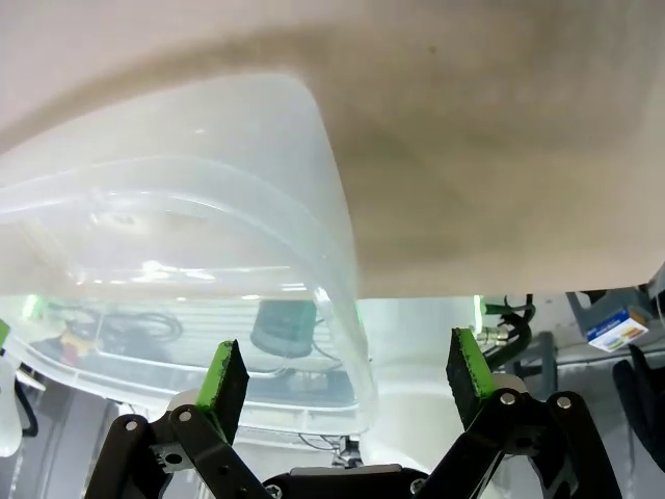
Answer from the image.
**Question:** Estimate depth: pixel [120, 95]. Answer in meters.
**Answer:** 0.156 meters

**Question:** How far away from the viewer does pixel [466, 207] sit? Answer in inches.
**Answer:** 7.6 inches

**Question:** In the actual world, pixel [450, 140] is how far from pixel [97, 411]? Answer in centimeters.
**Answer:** 420.9 centimeters

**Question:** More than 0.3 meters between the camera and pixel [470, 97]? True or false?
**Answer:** false

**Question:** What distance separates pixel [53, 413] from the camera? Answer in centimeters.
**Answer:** 292.7 centimeters

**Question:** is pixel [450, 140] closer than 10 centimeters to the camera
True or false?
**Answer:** false

